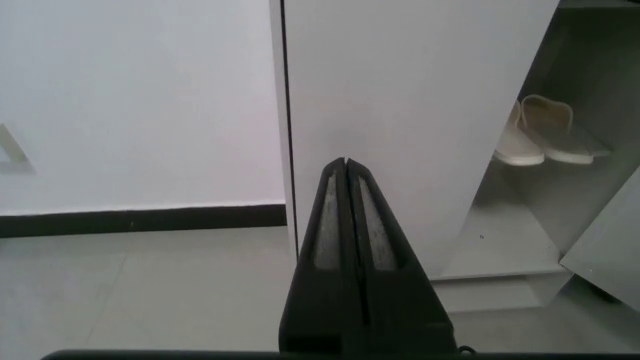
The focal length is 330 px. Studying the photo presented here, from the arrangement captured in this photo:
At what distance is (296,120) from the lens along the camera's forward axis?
30.4cm

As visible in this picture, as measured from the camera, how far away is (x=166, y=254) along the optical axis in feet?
2.341

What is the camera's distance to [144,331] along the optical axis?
0.595 m

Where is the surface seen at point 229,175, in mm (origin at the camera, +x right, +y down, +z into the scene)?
(-186, -16, 684)

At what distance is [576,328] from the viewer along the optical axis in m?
0.617

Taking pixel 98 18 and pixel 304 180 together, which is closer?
pixel 304 180

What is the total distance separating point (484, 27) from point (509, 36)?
2.6 centimetres

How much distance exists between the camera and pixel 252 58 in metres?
0.533

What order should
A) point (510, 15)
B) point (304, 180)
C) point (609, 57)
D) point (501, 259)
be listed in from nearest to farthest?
point (510, 15), point (304, 180), point (609, 57), point (501, 259)

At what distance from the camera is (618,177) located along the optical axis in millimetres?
458

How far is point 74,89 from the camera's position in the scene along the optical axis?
547 millimetres

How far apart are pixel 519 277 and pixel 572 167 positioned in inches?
9.62

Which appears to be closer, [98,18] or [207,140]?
[98,18]

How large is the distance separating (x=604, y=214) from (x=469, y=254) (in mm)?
194

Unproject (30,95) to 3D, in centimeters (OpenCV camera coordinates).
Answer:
(-48.2, -14.6, 54.9)

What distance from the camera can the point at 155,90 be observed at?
55.8cm

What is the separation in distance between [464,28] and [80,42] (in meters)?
0.543

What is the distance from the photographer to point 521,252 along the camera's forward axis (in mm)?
574

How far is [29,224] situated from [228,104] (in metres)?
0.549

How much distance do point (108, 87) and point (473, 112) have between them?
1.832ft

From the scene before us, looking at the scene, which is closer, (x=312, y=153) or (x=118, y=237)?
(x=312, y=153)

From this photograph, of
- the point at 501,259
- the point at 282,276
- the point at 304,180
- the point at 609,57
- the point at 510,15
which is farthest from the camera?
the point at 282,276

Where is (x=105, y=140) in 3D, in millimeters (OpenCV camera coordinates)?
(-399, -79, 612)
